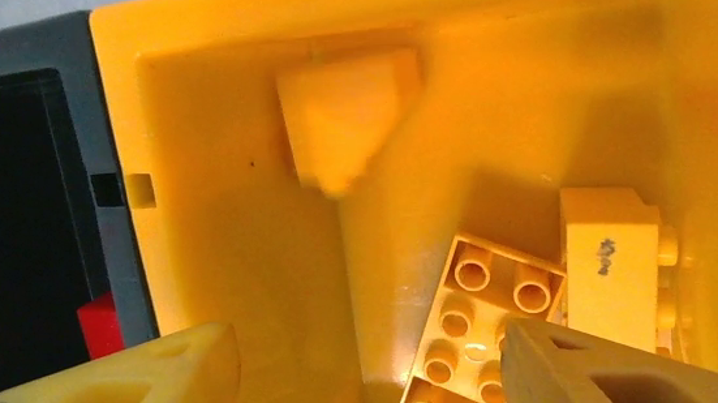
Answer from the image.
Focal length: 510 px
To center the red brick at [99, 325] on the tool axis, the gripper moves 9 cm to the left and 6 cm down.
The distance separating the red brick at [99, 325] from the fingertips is 12 cm.
